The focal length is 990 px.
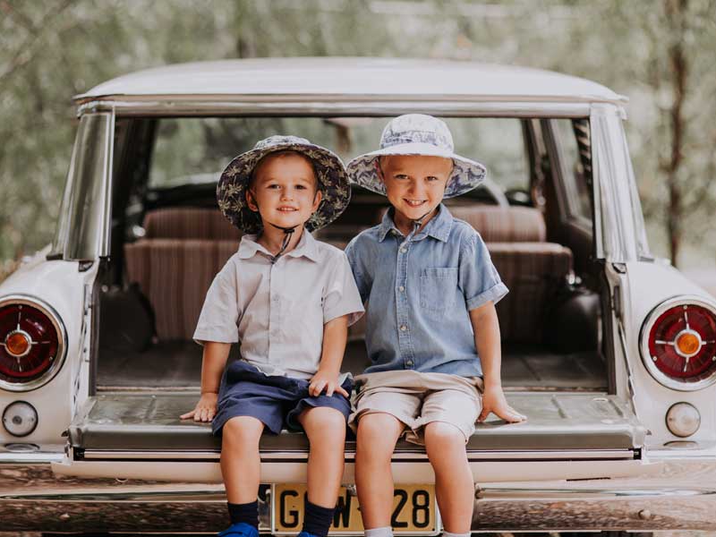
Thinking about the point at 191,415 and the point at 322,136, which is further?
the point at 322,136

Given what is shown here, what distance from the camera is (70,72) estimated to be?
7.52 m

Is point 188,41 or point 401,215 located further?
point 188,41

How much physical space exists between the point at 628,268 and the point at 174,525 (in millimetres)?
1579

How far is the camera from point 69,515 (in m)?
2.82

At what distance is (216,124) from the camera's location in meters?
7.45

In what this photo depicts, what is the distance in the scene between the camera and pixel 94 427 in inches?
108

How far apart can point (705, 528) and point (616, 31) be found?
548 centimetres

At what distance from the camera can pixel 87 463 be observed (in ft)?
9.00

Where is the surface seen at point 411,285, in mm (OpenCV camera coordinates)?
(162, 51, 3012)

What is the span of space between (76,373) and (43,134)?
4.93 meters

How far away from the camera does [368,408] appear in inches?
111

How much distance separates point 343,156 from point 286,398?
282 cm

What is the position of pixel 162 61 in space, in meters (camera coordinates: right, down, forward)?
(-1.58, -1.68, 8.03)

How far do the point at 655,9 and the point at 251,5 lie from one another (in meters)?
3.13

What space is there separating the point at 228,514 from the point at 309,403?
0.39m

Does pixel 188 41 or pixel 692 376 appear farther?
pixel 188 41

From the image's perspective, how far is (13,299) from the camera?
113 inches

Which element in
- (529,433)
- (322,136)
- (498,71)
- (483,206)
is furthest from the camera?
(322,136)

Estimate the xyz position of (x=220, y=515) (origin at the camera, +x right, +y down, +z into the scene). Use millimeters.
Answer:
(-390, 704, 2815)

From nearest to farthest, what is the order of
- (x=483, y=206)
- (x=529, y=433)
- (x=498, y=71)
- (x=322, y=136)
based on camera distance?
(x=529, y=433)
(x=498, y=71)
(x=483, y=206)
(x=322, y=136)

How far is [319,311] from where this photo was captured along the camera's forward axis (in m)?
3.00

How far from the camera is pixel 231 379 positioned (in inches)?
115
